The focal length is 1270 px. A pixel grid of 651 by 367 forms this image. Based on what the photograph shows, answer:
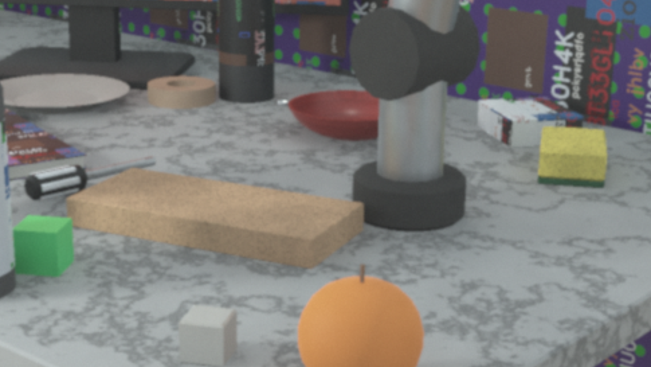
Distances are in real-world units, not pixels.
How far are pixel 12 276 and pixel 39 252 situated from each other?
0.100ft

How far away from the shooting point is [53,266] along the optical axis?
2.814 ft

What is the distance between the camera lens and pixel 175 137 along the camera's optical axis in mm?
1211

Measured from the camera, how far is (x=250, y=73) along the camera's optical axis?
4.399ft

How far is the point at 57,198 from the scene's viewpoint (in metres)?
1.026

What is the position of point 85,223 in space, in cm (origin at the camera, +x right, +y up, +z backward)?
(-18.1, -3.0, -95.3)

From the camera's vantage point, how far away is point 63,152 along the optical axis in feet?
3.634

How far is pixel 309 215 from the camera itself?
3.028 ft

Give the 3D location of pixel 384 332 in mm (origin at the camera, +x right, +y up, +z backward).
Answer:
(31, -78, -664)

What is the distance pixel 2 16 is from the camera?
6.019 feet

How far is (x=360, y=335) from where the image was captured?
2.170ft

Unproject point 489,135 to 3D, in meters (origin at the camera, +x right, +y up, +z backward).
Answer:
(0.159, 0.047, -1.241)

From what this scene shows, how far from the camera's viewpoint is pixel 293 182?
108.0cm
